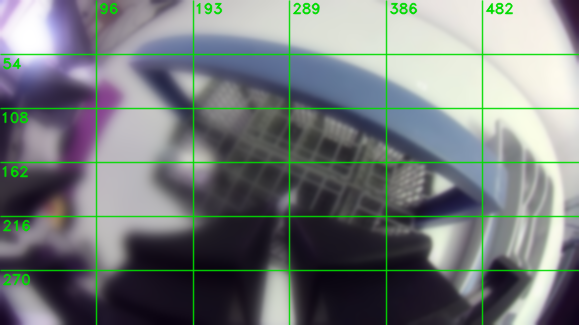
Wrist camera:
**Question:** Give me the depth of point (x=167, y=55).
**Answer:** 2.9 inches.

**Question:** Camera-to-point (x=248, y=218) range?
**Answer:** 2.7 inches.

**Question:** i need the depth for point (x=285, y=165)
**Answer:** 6.0 inches.

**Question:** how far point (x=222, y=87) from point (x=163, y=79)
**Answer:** 2.5 inches.

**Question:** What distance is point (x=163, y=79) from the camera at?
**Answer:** 4.9 inches.

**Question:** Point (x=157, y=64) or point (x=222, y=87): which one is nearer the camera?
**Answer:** Point (x=157, y=64).

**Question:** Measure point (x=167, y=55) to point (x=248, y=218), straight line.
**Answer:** 3.0 inches.

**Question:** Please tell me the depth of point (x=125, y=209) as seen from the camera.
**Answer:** 11.2 inches.

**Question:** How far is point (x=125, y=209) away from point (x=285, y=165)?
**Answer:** 12.9 inches.

